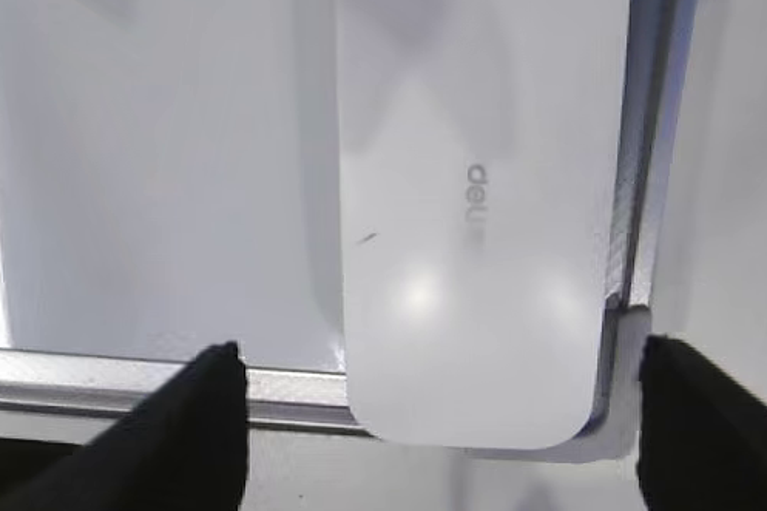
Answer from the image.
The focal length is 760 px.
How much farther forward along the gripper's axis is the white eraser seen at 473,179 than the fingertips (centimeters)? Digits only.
5.5
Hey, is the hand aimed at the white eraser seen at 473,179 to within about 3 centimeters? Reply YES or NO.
YES
